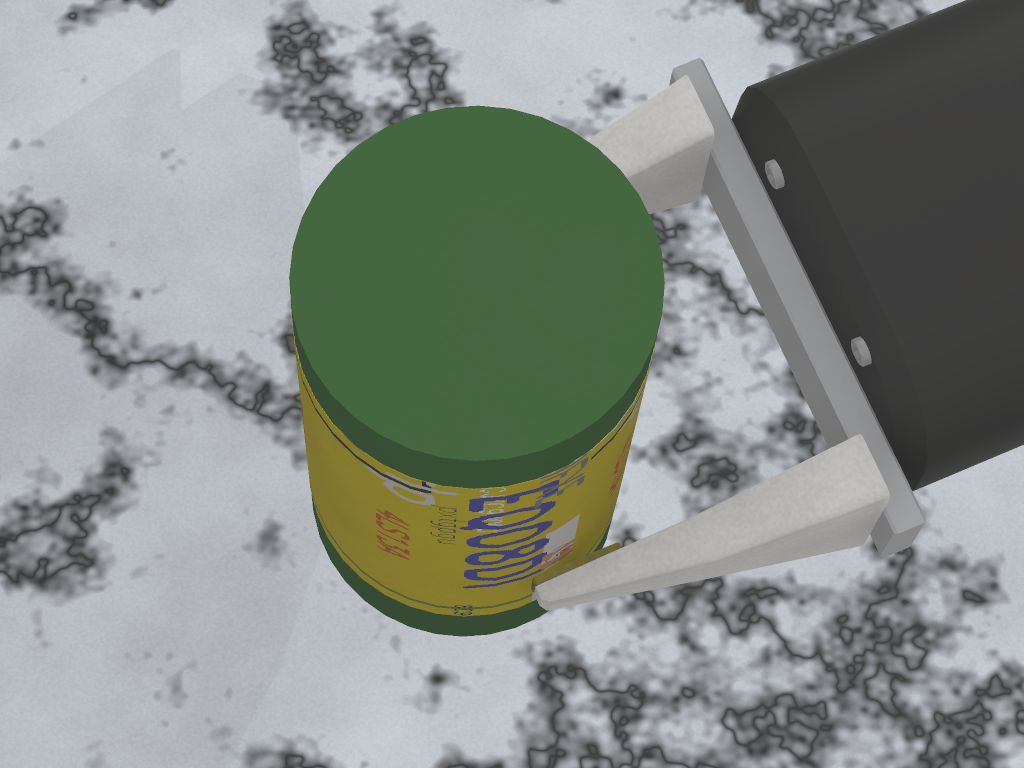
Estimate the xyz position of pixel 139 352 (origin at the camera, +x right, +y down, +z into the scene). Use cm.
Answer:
(-9.1, -0.8, 77.2)

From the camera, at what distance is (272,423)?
76.1 cm

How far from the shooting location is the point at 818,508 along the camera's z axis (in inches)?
20.47

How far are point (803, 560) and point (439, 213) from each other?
299mm

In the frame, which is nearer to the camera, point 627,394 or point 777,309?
point 627,394

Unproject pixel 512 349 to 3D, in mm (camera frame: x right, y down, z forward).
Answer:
(0, -5, 454)

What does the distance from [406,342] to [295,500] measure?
11.79 inches

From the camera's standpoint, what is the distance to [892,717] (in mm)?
718

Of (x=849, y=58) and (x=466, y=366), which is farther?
(x=849, y=58)

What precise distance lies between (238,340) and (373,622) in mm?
86

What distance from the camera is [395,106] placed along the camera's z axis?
813 mm

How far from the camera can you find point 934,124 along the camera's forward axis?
52.6 centimetres

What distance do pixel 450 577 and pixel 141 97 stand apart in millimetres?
328

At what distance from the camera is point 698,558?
1.718 ft

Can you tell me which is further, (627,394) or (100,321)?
(100,321)

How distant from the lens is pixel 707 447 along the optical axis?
0.757 meters

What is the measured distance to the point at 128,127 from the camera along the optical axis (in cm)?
81.0
